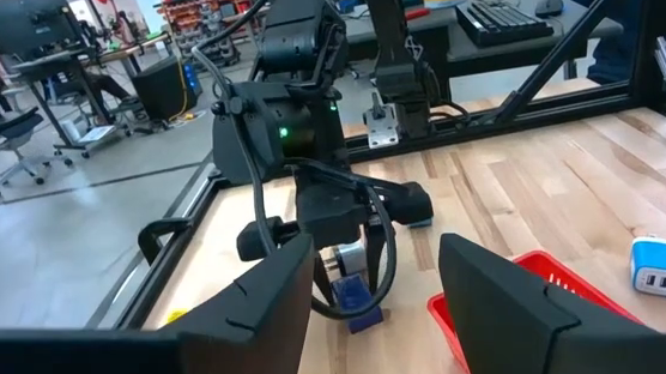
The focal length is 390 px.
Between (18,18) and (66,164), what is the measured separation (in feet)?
4.36

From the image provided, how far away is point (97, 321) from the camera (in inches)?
70.91

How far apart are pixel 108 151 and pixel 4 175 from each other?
87.6 cm

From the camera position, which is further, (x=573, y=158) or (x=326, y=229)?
(x=573, y=158)

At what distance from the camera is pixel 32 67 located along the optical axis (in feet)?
11.30

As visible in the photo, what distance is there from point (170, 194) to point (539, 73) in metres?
2.65

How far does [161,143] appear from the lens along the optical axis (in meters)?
3.76

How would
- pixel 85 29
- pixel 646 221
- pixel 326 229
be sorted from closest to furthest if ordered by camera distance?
pixel 326 229
pixel 646 221
pixel 85 29

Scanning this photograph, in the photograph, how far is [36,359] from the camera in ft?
0.12

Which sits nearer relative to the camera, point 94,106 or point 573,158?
point 573,158

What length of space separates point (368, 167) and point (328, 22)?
32.9cm

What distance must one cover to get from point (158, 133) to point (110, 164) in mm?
629

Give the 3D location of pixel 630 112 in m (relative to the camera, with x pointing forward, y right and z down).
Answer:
(0.589, 0.469, -0.118)

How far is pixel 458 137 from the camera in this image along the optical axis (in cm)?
63.1

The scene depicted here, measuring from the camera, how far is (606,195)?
44.2 cm

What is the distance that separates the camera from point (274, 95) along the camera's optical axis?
0.950 feet

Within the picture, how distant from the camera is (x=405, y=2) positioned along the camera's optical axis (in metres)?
1.02

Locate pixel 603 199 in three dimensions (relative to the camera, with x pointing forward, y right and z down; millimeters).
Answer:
(438, 313, 15)

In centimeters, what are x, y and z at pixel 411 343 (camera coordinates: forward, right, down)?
(34.1, 6.9, 13.8)

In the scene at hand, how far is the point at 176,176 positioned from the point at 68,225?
0.78 m

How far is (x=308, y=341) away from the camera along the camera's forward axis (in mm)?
367

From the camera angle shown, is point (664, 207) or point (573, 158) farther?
point (573, 158)

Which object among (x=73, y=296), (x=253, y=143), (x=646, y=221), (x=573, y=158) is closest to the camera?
(x=253, y=143)
